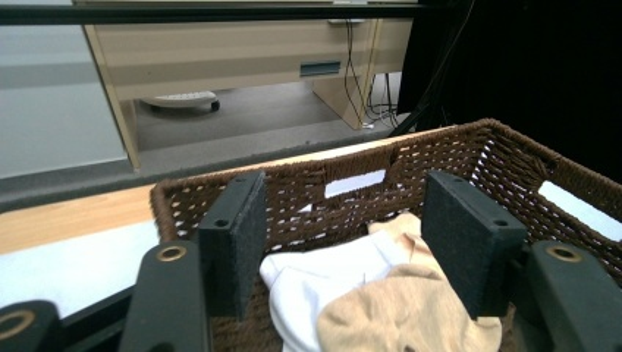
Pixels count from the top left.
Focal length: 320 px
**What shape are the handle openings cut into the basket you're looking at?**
The handle openings are roughly rectangular slots.

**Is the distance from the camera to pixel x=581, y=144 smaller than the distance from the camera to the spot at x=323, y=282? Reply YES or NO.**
NO.

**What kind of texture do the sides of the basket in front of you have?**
The basket's sides have a woven texture.

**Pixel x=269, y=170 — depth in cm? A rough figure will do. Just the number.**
28

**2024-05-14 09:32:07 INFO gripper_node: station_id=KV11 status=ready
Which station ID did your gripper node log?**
The logged station ID is KV11.

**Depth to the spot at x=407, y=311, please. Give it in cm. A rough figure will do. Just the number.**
26

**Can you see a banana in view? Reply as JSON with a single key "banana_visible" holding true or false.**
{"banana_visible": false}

